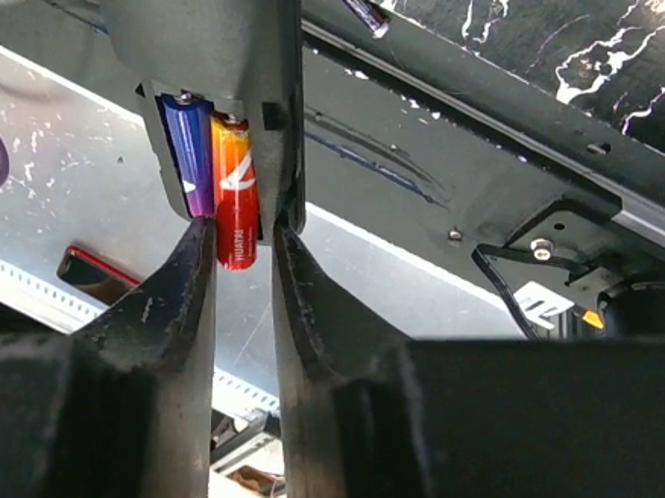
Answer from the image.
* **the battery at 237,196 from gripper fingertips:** 19 mm
